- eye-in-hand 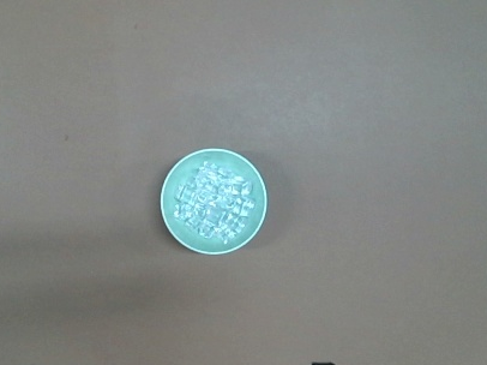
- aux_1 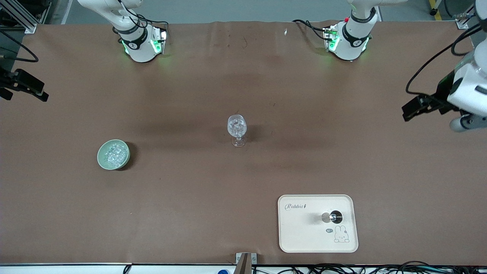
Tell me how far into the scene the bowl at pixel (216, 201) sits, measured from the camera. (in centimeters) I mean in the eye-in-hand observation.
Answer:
roughly 61.7 cm
